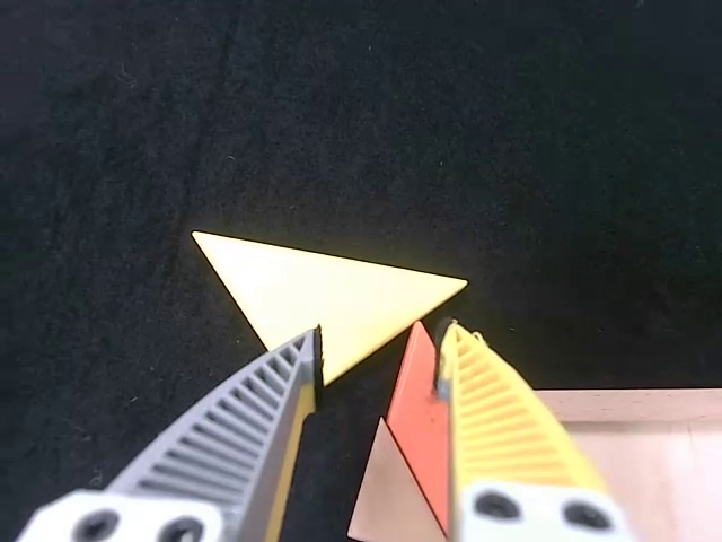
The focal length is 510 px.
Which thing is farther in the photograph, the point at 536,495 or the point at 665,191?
the point at 665,191

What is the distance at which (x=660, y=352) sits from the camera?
0.589 feet

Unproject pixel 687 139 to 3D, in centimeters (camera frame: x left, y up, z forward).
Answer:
(-13.7, 5.1, 20.8)

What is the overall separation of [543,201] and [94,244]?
166 millimetres

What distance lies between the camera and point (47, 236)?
184mm

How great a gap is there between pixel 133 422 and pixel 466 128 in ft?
0.531

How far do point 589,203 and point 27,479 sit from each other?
215 millimetres

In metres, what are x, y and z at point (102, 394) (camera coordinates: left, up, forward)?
(0.081, -0.042, 0.168)

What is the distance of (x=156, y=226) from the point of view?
7.35 inches

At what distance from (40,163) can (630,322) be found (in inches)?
8.76

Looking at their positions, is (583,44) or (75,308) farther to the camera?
(583,44)

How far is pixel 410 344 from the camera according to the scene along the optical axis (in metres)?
0.173

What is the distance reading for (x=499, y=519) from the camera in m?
0.074

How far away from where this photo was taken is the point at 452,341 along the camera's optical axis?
0.127m

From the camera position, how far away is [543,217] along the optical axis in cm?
19.5

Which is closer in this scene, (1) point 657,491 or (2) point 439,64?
(1) point 657,491

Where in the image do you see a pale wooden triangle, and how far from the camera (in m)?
[379,504], 0.160 m

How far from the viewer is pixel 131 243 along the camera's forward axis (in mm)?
184
